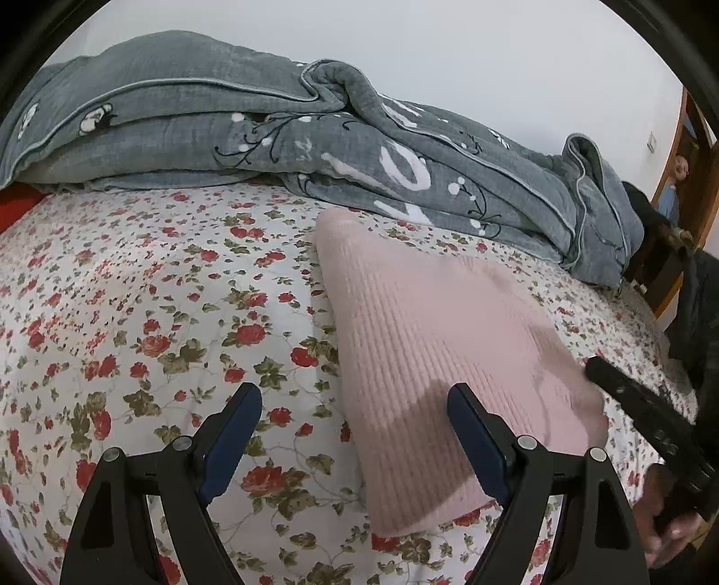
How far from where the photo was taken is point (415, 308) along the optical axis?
6.56 inches

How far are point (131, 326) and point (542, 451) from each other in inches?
9.77

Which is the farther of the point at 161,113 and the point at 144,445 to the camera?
the point at 161,113

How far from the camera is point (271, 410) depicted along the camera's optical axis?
15.4 cm

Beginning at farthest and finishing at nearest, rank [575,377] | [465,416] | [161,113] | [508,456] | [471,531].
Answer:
[161,113] → [575,377] → [471,531] → [465,416] → [508,456]

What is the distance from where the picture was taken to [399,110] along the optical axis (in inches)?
17.38

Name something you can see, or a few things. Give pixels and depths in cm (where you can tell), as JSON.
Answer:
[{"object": "folded pink ribbed knit garment", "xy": [432, 355], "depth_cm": 13.7}, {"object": "flowered bedsheet", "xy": [148, 324], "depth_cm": 16.6}, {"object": "wooden door", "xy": [688, 198]}, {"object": "bunched grey quilt", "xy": [279, 135], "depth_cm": 32.1}]

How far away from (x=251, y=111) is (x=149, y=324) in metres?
0.332

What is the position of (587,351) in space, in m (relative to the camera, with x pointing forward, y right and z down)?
(0.281, 0.323, 0.053)

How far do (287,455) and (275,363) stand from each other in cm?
6.6

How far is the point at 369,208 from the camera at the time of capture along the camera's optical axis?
1.320 feet

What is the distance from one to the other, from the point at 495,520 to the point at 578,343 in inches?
11.63

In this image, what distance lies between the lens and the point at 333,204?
1.300ft

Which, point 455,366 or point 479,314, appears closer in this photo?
point 455,366

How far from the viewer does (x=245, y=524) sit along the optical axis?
0.100 metres

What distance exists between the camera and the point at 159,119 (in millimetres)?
244

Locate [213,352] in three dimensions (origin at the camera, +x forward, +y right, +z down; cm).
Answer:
(17.2, -9.8, 2.7)

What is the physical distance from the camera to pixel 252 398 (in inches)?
4.07
